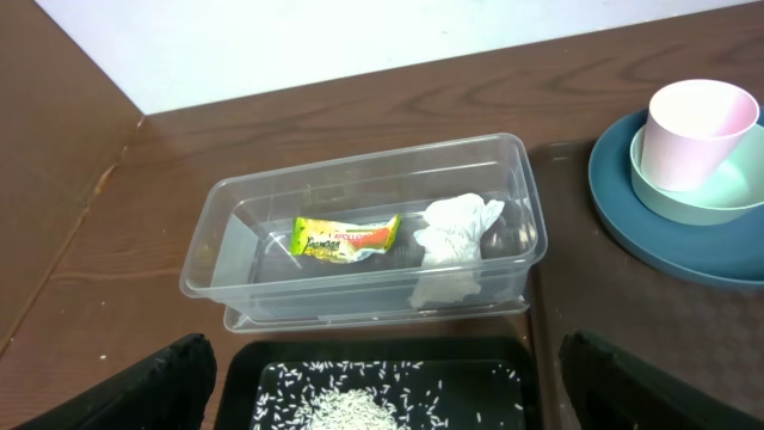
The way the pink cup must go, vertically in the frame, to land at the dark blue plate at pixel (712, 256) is down.
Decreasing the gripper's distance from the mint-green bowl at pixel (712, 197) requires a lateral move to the right.
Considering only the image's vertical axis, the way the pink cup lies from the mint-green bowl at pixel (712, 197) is up.
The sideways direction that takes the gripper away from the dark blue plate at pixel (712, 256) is left.
